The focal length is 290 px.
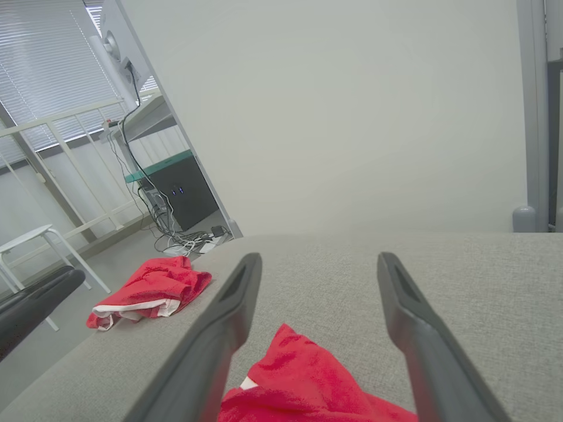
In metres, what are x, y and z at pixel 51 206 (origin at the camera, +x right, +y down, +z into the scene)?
(-1.990, -0.032, 2.699)

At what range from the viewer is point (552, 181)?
18.57 inches

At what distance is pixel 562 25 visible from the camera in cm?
37.9

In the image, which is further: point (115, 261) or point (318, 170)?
point (115, 261)

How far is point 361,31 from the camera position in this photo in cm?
57.1

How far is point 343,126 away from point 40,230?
5.426 ft

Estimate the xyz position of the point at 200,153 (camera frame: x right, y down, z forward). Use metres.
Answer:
(-0.292, -0.206, 1.113)

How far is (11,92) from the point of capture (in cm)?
258.3

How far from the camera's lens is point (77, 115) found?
9.284 feet

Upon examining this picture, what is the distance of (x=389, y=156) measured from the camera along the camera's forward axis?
652 mm

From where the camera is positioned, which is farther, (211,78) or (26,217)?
(26,217)

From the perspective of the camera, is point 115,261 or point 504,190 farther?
point 115,261

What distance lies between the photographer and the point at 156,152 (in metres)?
2.899

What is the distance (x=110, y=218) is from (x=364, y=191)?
2.867 m

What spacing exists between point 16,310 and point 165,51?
94.7 centimetres

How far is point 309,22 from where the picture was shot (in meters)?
0.632

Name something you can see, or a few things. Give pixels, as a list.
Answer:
- white stool (26, 238)

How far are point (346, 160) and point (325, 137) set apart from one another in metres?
0.080
